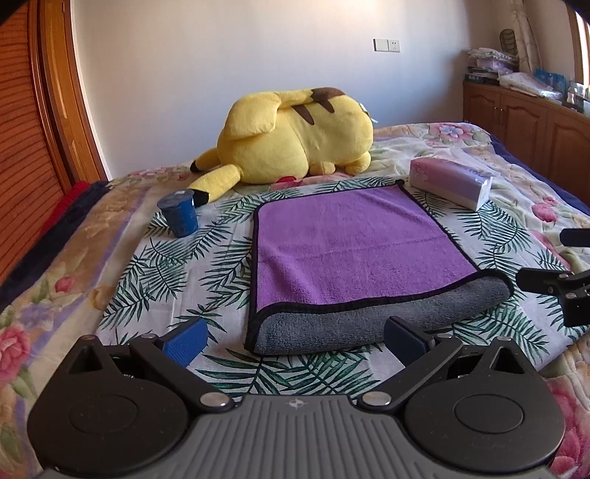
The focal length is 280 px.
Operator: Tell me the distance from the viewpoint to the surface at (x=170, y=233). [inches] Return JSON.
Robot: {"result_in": 18.4}
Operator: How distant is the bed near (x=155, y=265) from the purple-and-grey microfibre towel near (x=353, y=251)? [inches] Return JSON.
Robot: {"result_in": 11.9}
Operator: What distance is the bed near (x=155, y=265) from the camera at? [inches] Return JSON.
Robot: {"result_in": 15.5}
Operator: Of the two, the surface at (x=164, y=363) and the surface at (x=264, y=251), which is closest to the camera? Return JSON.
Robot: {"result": "surface at (x=164, y=363)"}
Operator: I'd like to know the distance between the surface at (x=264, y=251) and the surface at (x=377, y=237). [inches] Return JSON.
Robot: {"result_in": 6.3}
